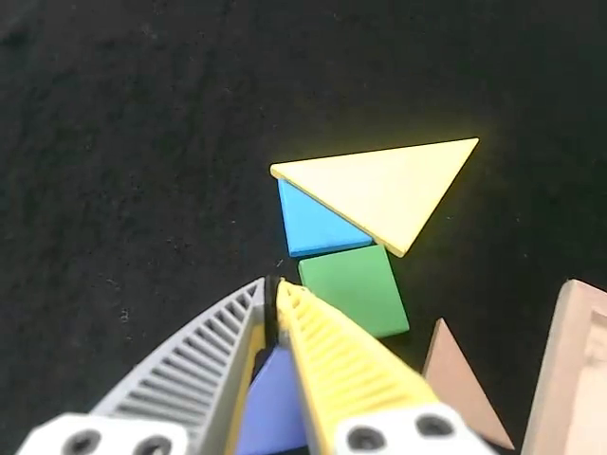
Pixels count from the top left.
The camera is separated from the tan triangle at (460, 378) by 156 millimetres.
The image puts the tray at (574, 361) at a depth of 165 millimetres.
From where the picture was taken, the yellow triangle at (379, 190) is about 186 millimetres away.
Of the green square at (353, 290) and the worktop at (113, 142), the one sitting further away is the worktop.
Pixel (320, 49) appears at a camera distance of 228 millimetres.
